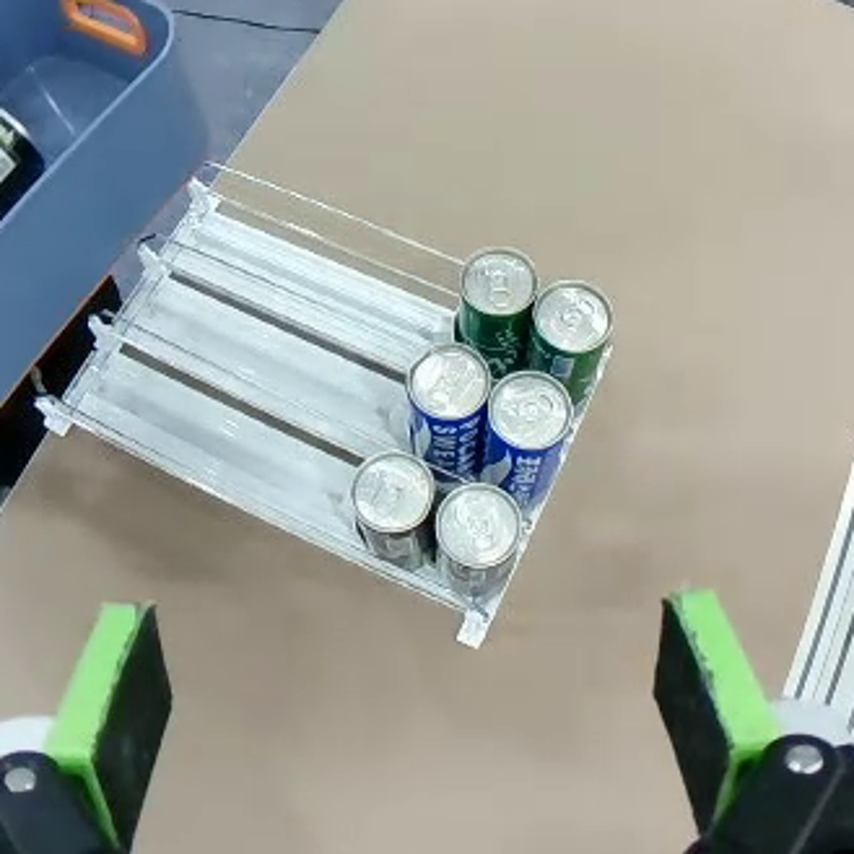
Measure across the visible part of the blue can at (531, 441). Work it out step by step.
Actual size ≈ 4.6 cm
Edges: (488, 429), (561, 450)
Size in pixels = √((561 - 488)² + (450 - 429)²) = 76 px
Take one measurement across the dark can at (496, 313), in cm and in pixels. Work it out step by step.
Actual size ≈ 4.5 cm
Edges: (461, 309), (531, 317)
Size in pixels = √((531 - 461)² + (317 - 309)²) = 70 px
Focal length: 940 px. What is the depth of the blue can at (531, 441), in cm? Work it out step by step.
Distance = focal length · actual size / size in pixels = 940 · 4.6 / 76 = 56.9 cm
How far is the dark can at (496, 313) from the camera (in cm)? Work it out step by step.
Distance = focal length · actual size / size in pixels = 940 · 4.5 / 70 = 60.4 cm
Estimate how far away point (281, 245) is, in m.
0.779
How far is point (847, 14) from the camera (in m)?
0.910
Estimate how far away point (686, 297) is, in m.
0.754
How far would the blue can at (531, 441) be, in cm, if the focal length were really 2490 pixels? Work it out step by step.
Distance = focal length · actual size / size in pixels = 2490 · 4.6 / 76 = 150.7 cm
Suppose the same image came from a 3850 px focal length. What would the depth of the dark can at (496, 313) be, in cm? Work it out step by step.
Distance = focal length · actual size / size in pixels = 3850 · 4.5 / 70 = 247.5 cm
